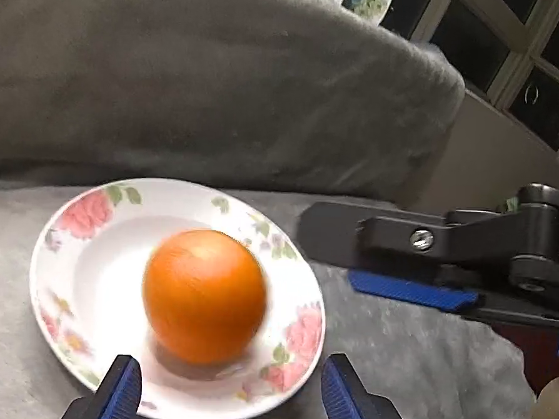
Is the breadth of the large orange at pixel column 204, row 283 smaller than 100 mm? Yes.
What is the depth value of the white floral plate? I need it in millimeters. Just the number. 232
In this picture, how far from the camera is the large orange at pixel column 204, row 283? I need it in millimeters. Just the number. 159
